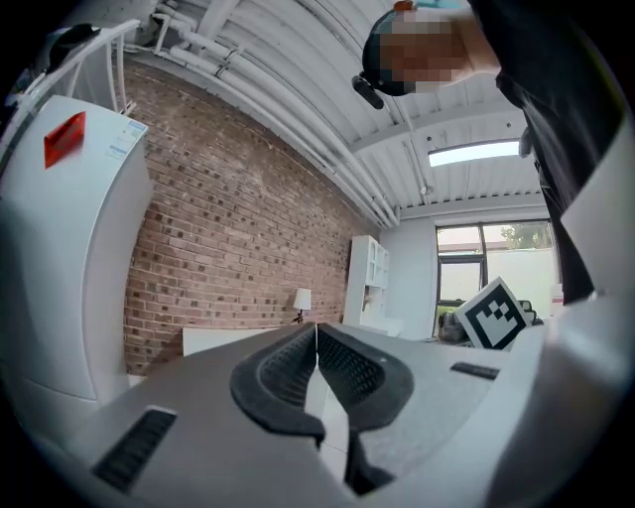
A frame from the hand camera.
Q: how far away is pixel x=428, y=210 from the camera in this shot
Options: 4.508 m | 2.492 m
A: 2.492 m
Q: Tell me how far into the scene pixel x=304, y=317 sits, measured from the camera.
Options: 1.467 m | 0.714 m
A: 1.467 m
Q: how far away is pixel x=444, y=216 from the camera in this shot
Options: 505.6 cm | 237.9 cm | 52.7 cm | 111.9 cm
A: 237.9 cm
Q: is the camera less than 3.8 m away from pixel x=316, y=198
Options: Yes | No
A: Yes
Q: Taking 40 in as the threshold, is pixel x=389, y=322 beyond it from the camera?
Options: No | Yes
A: Yes
